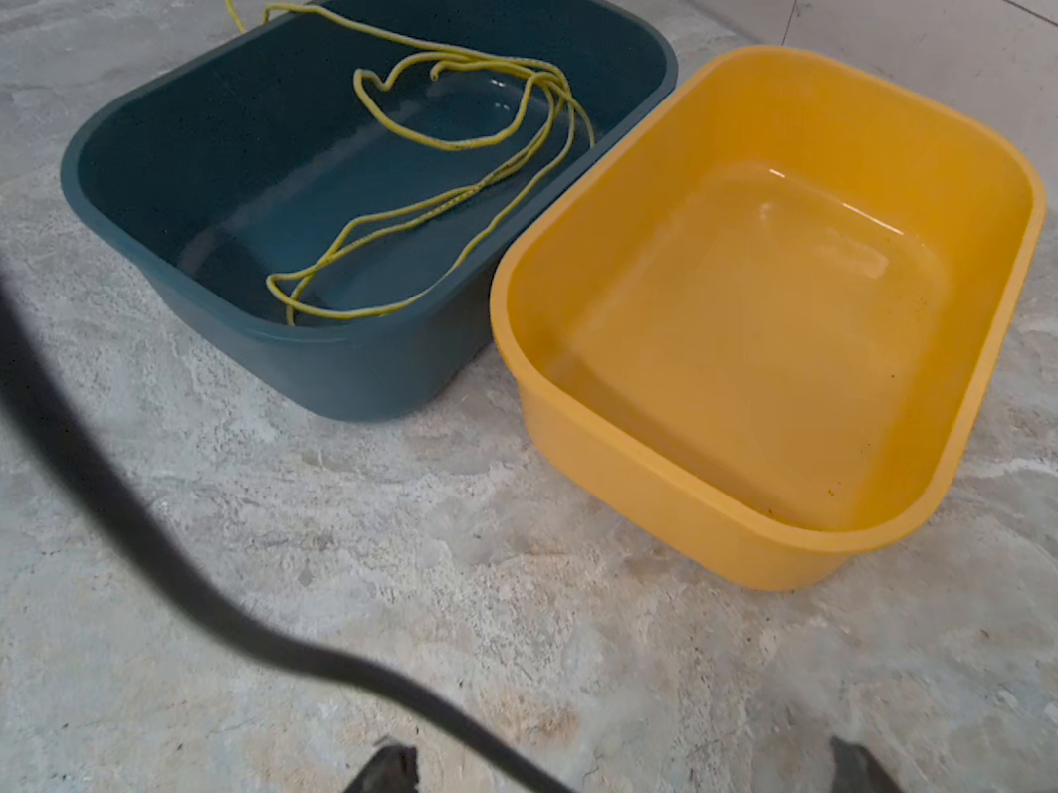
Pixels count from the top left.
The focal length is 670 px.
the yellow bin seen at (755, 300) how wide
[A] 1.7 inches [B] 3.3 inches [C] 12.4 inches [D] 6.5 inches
[D] 6.5 inches
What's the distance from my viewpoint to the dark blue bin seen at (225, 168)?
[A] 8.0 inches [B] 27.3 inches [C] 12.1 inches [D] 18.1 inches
[C] 12.1 inches
